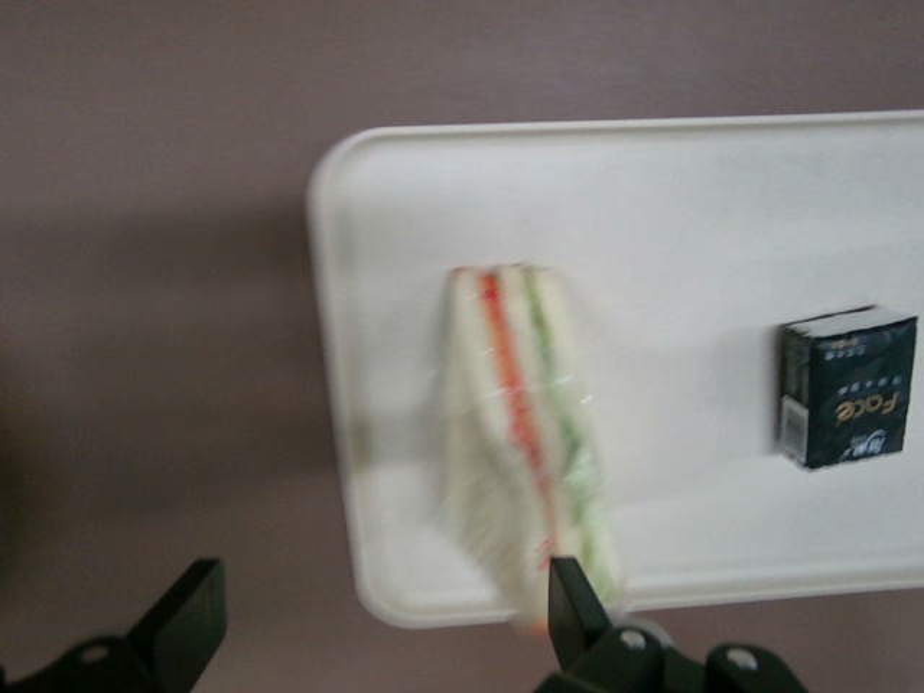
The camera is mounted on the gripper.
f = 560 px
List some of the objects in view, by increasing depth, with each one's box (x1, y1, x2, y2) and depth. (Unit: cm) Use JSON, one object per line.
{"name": "wrapped sandwich", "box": [446, 266, 622, 625], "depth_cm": 23.7}
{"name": "white tray", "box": [309, 111, 924, 627], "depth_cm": 27.0}
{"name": "black small box", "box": [781, 306, 917, 469], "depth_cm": 27.2}

